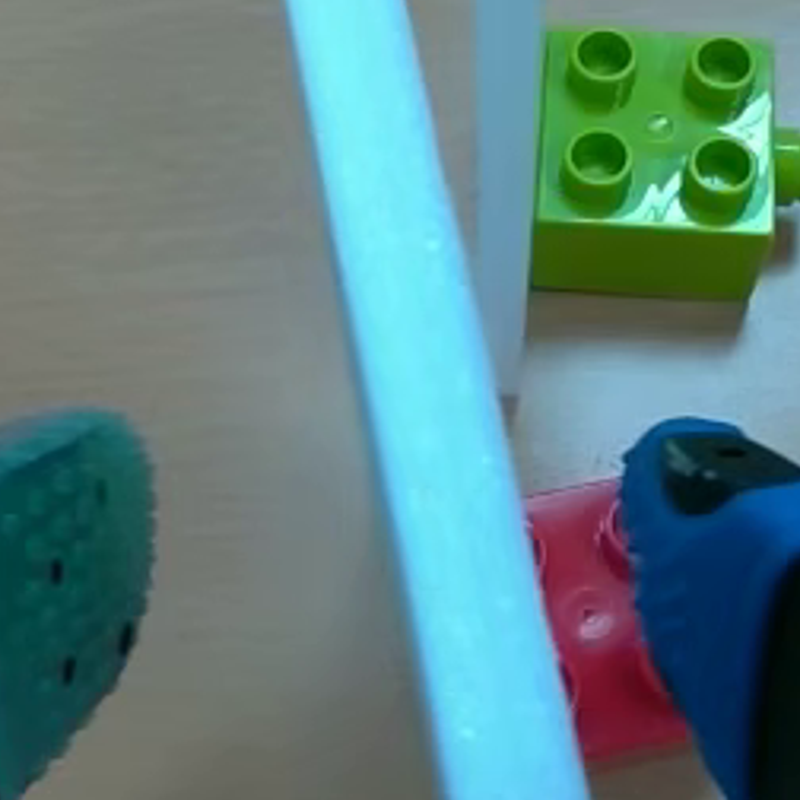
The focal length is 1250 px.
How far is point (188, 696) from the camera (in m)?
0.172
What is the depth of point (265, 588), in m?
0.177
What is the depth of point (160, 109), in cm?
20.5
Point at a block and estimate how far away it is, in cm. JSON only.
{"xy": [668, 160], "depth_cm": 17.3}
